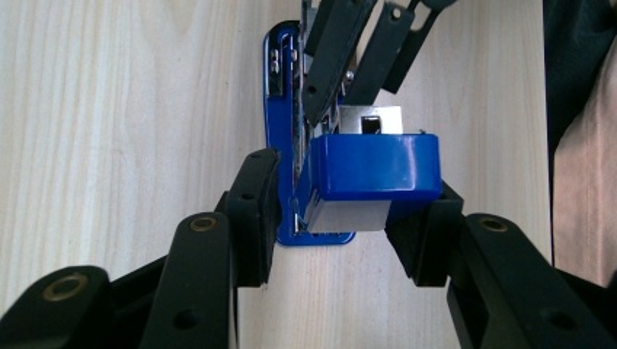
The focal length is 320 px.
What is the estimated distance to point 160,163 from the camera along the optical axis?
18.5 centimetres

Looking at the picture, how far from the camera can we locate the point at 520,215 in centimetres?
20.1

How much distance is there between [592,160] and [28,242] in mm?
342

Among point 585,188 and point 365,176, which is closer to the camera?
point 365,176

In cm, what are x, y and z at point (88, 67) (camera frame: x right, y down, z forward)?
(-13.2, -6.4, 18.7)

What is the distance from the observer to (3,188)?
0.177 m

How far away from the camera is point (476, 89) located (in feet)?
0.682

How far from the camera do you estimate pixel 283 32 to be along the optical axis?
0.598 feet

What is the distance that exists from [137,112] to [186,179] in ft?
0.164

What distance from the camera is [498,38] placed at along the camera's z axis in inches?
8.41

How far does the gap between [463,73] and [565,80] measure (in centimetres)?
9.5

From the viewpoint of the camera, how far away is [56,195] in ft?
0.586

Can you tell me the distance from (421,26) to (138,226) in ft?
0.571

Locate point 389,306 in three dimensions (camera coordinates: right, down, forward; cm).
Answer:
(4.8, 7.8, 18.8)

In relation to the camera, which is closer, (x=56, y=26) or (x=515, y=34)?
(x=56, y=26)

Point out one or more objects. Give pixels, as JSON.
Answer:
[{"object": "raised blue cover", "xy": [379, 167]}]

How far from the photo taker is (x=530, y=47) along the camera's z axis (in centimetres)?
21.5

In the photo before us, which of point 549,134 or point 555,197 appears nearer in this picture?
point 555,197
